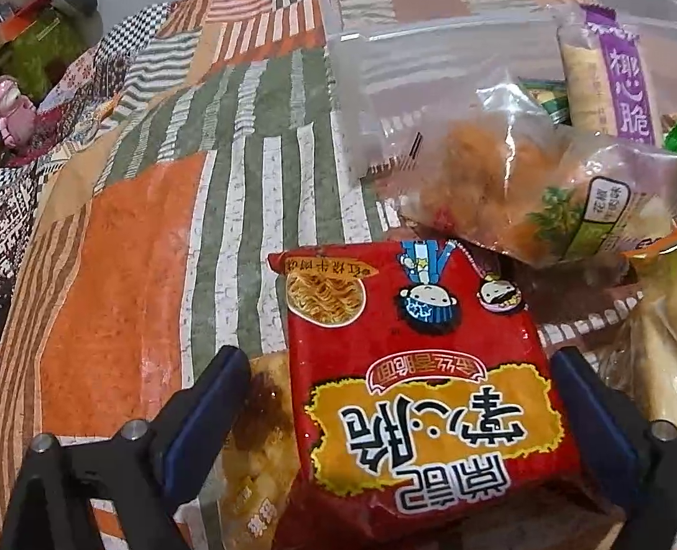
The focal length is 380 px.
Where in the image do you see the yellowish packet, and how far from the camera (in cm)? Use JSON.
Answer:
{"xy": [258, 439], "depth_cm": 10.9}

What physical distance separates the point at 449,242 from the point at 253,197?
0.421ft

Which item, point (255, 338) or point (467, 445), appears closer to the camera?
point (467, 445)

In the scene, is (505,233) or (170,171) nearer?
(505,233)

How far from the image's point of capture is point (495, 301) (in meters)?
0.105

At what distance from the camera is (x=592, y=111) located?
0.110 metres

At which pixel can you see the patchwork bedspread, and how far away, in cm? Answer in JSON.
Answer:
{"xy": [151, 240], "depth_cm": 20.8}

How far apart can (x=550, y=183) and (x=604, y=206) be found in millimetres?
17

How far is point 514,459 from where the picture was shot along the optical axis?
2.88 inches

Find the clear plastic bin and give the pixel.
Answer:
(462, 28)

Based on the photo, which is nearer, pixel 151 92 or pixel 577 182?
pixel 577 182

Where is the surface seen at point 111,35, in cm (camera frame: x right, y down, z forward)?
(-64.7, -60.6, 74.4)

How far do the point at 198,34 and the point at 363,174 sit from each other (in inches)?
19.18

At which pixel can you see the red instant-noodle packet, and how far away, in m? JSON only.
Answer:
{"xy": [425, 401], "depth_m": 0.085}

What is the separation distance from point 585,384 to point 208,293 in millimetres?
162

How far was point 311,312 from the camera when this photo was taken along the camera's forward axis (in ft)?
0.348

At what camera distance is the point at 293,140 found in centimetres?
22.8

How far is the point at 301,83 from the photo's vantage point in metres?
0.261

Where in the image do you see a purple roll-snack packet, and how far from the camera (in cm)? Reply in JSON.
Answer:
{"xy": [617, 90], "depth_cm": 10.7}

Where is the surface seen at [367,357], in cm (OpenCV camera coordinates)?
(0.7, 2.1, 9.4)

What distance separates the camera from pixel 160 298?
18.4cm

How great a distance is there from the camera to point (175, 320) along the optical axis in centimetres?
17.5
